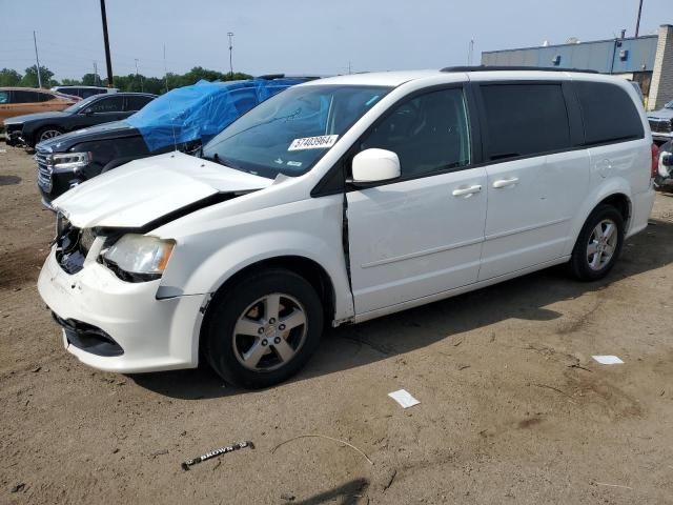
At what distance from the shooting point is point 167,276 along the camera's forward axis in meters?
3.01

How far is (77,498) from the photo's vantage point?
103 inches

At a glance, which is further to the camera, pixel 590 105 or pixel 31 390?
pixel 590 105

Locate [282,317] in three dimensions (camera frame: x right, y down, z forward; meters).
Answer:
(-0.32, 0.38, 3.45)

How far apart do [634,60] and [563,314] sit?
1572 inches

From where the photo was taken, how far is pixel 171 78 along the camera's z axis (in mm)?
65812

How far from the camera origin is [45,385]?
11.6 feet

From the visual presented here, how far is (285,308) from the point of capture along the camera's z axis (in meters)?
3.47

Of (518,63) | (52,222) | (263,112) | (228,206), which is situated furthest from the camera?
(518,63)

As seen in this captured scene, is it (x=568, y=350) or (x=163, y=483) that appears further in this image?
(x=568, y=350)

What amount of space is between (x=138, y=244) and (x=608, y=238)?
418 cm

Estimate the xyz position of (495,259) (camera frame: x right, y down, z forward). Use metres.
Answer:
(1.19, 0.05, 4.36)

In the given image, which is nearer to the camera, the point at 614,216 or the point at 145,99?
the point at 614,216

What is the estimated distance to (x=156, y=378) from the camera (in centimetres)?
360

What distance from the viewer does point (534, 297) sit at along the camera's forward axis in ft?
16.5

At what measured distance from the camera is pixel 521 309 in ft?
15.6

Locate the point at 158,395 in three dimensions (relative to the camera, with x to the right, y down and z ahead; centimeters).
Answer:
(-105, 84, 344)

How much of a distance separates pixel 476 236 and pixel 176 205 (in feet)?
6.96

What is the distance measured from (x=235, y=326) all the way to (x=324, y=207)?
2.82ft

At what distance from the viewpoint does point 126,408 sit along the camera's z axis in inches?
130

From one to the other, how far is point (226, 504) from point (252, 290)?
3.67ft

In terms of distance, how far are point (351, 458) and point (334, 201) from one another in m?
1.45

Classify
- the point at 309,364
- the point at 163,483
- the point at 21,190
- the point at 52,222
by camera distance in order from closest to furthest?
the point at 163,483 → the point at 309,364 → the point at 52,222 → the point at 21,190
